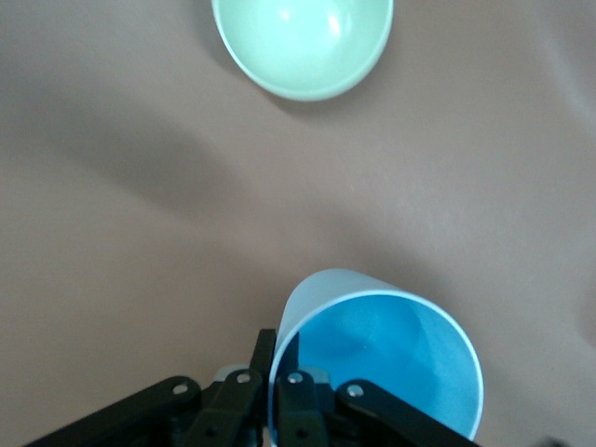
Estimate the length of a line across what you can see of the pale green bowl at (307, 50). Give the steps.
Physical size ~ 11.8 cm
Opposite edges: (229, 50), (382, 50)
Apparent size = 382 - 229 = 153 px
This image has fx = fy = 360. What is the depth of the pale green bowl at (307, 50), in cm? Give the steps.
Distance = focal length * physical size / apparent size = 360 * 11.8 / 153 = 27.8 cm
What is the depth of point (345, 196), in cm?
36.9
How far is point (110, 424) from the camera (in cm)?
9.4
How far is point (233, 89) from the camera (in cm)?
32.8
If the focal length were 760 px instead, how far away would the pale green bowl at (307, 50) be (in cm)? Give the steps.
Distance = focal length * physical size / apparent size = 760 * 11.8 / 153 = 58.6 cm
